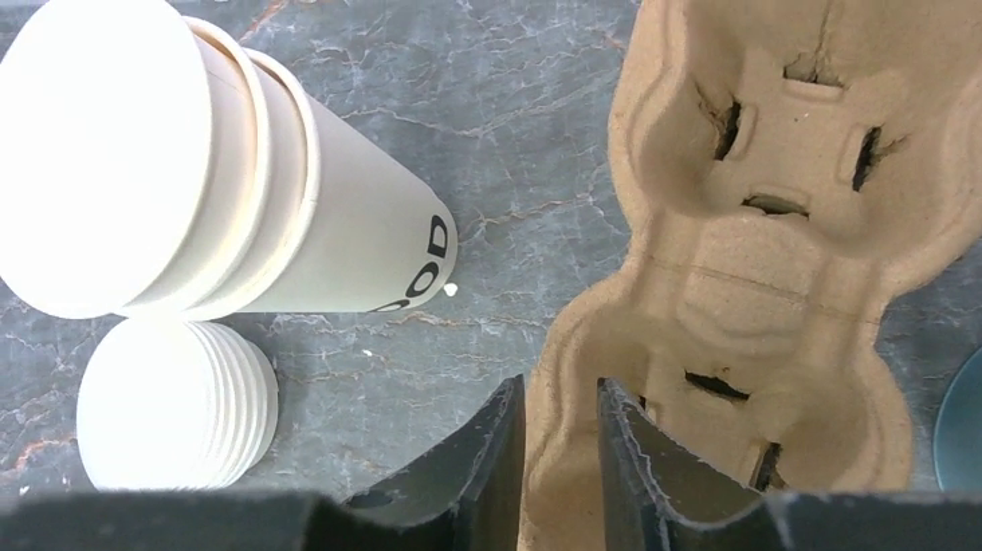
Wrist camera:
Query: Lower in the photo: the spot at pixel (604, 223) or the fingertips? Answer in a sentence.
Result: The fingertips are lower in the photo.
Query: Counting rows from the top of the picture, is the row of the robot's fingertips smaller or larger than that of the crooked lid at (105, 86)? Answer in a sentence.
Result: The row number is larger for the robot's fingertips.
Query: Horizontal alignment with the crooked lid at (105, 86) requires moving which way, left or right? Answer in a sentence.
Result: Measured against the claw, the crooked lid at (105, 86) lies left.
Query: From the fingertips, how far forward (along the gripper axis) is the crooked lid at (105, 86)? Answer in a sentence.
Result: In the gripper's forward direction, the gap from the tips to the crooked lid at (105, 86) measures 0.063 meters.
